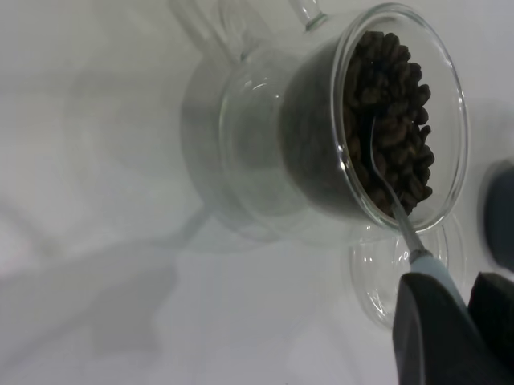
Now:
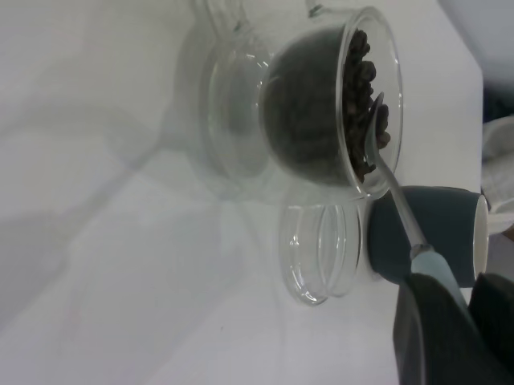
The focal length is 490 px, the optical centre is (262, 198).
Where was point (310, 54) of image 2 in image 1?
[304, 87]
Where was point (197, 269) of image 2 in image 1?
[243, 328]
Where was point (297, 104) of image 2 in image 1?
[301, 147]
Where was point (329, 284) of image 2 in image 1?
hidden
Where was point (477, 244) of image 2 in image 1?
out of view
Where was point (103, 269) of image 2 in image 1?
[125, 357]
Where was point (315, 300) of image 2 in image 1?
hidden
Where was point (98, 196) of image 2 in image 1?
[106, 286]
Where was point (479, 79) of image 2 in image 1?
out of view
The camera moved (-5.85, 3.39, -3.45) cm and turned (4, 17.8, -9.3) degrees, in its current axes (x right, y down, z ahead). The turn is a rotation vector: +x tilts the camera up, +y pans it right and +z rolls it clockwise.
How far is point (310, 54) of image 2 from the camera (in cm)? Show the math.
Match in image 1: (304, 87)
Lens distortion: small
Corrected for the turn = (304, 87) rotated by (-4, -17.8, 9.3) degrees = (166, 117)
Disparity in x = 166 - 310 = -144 px
Pixels from centre = 166 - 262 = -96 px
Depth = (focal length · move right - pixels from centre · move ahead) / disparity = (490 · (-5.85) - (-96) · (-3.45)) / (-144) = (-2866.5 - 331.2) / (-144) = -3197.7 / (-144) = 22.2 cm
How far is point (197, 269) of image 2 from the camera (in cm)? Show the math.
Match in image 1: (243, 328)
Lens distortion: small
Corrected for the turn = (243, 328) rotated by (-4, -17.8, 9.3) degrees = (55, 358)
Disparity in x = 55 - 197 = -142 px
Pixels from centre = 55 - 262 = -207 px
Depth = (focal length · move right - pixels from centre · move ahead) / disparity = (490 · (-5.85) - (-207) · (-3.45)) / (-142) = (-2866.5 - 714.15) / (-142) = -3580.65 / (-142) = 25.2 cm
